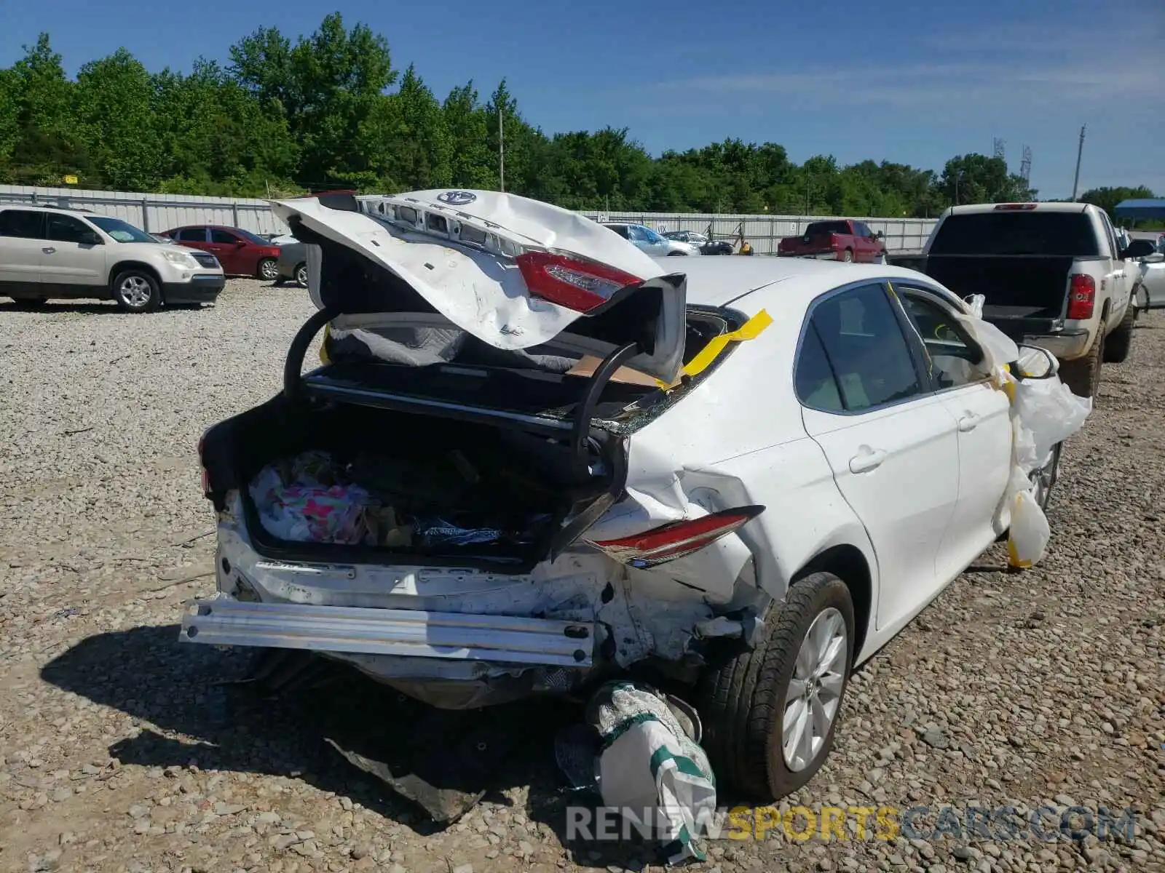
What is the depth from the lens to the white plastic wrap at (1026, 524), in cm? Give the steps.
Opposite edges: (1028, 490), (1022, 568)
Physical size parallel to the image plane ≈ 39.1 cm
Size in the image = √((1028 − 1022)² + (568 − 490)²) = 78 px
Focal length ≈ 950 px
Depth = focal length × physical size ÷ size in the image = 950 × 39.1 ÷ 78 = 476.2 cm
